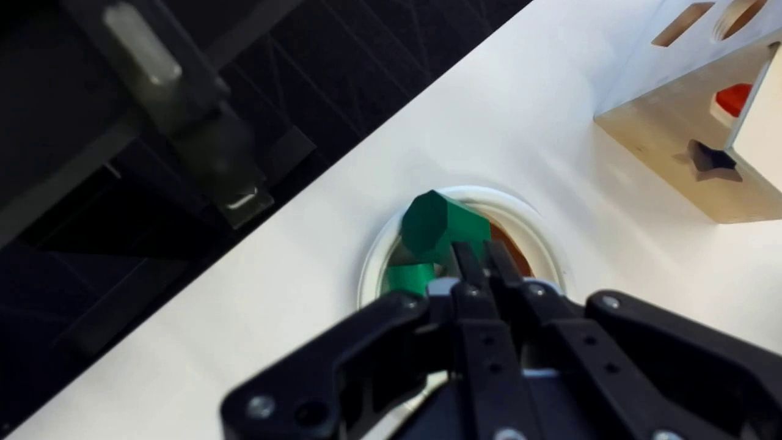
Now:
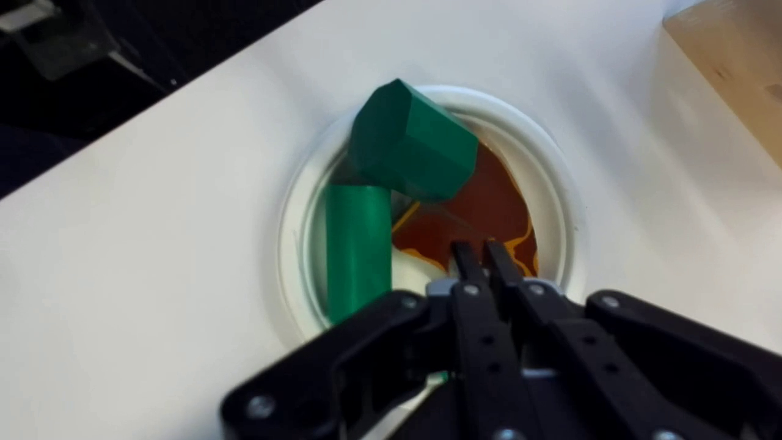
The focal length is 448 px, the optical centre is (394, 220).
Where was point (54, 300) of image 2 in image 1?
[195, 384]
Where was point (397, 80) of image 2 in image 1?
[432, 191]
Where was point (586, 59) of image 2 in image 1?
[547, 152]
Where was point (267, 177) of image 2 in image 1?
[339, 268]
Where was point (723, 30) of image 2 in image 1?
[634, 123]
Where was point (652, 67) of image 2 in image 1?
[593, 150]
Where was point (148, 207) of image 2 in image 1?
[258, 303]
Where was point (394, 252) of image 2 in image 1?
hidden
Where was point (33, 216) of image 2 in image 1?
[176, 322]
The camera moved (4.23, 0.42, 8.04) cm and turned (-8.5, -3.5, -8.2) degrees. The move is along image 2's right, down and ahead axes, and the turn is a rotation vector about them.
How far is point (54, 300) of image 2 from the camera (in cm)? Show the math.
Same point in image 1: (195, 384)
Lens distortion: small
With the camera's turn undone = (195, 384) rotated by (8.5, 3.5, 8.2) degrees = (218, 283)
Shift in x = 218 - 54 = 164 px
Pixels from centre = 218 - 394 = -176 px
Depth = (focal length · move right - pixels from centre · move ahead) / shift = (448 · 4.23 - (-176) · 8.04) / 164 = (1895.04 - (-1415.04)) / 164 = 3310.08 / 164 = 20.2 cm
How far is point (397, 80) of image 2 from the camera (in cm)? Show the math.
Same point in image 1: (432, 191)
Lens distortion: small
With the camera's turn undone = (432, 191) rotated by (8.5, 3.5, 8.2) degrees = (469, 131)
Shift in x = 469 - 397 = 72 px
Pixels from centre = 469 - 394 = 75 px
Depth = (focal length · move right - pixels from centre · move ahead) / shift = (448 · 4.23 - 75 · 8.04) / 72 = (1895.04 - 603) / 72 = 1292.04 / 72 = 17.9 cm
